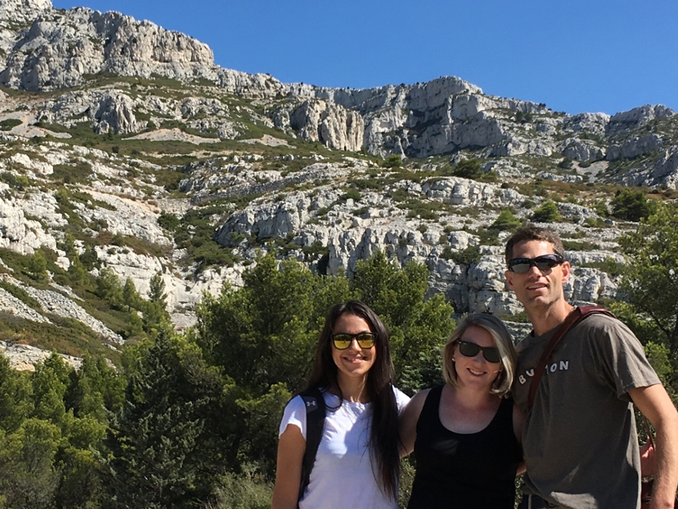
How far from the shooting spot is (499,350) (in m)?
2.89

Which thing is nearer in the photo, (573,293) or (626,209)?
(573,293)

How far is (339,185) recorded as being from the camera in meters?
78.5

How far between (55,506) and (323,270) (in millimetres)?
41014

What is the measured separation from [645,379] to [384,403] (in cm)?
79

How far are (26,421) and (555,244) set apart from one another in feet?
89.9

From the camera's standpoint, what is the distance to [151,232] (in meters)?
74.6

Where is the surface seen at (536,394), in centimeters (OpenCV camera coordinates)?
(60, 44, 283)

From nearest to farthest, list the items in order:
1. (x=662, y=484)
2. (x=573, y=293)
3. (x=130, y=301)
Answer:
(x=662, y=484) → (x=573, y=293) → (x=130, y=301)

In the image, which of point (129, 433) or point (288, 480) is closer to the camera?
point (288, 480)

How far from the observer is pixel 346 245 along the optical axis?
214 ft

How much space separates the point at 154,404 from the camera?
57.6 feet

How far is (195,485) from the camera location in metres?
16.5

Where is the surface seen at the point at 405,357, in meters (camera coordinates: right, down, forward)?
(1.29, 2.12, 18.34)

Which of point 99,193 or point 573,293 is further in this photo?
point 99,193

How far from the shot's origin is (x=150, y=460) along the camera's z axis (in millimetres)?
16457

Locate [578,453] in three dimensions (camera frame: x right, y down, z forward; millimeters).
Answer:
(700, 595, 2711)

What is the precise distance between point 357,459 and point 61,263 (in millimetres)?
64630

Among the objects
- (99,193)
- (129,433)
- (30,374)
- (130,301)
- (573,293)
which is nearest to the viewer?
(129,433)

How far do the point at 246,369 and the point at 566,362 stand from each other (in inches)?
622

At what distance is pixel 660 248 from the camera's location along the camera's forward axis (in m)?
19.7

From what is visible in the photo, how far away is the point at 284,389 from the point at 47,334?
3508 centimetres

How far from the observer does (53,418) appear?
2921 cm
